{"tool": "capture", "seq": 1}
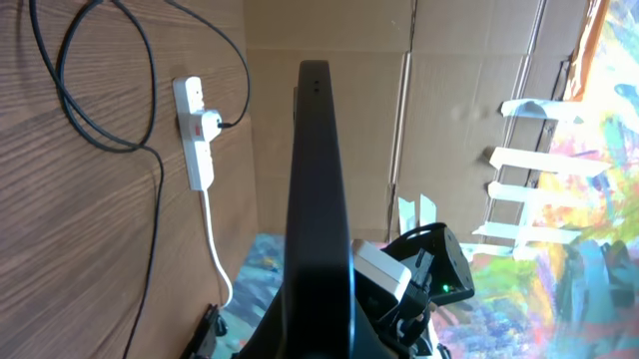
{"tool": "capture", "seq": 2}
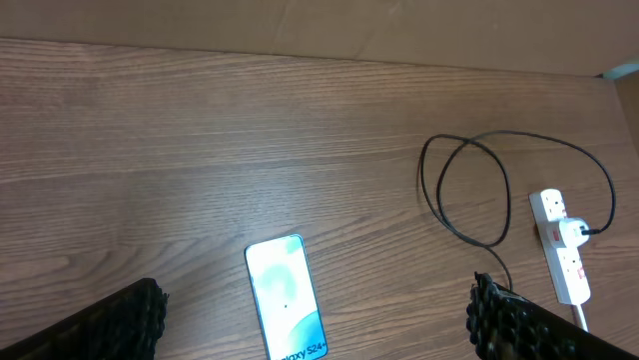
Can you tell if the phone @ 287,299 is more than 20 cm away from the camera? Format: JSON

{"estimate": true}

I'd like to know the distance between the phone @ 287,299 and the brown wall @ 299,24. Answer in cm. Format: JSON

{"estimate_cm": 35.8}

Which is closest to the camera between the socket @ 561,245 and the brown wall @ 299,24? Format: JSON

{"estimate": "brown wall"}

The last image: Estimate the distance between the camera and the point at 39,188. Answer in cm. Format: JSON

{"estimate_cm": 35.0}

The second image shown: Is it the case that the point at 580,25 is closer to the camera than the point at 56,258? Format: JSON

{"estimate": false}

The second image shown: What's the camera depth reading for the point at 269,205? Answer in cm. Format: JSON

{"estimate_cm": 43.5}

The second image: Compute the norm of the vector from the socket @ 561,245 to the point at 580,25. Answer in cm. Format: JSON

{"estimate_cm": 38.0}

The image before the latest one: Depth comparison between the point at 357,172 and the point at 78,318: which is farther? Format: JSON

{"estimate": "point at 357,172"}

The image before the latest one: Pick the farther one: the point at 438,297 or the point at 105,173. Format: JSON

{"estimate": "point at 105,173"}

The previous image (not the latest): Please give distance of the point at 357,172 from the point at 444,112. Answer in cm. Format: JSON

{"estimate_cm": 29.8}

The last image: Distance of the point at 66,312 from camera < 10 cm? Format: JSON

{"estimate": false}

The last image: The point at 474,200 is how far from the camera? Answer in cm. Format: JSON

{"estimate_cm": 56.6}

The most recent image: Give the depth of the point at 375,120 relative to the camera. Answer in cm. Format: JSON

{"estimate_cm": 52.7}

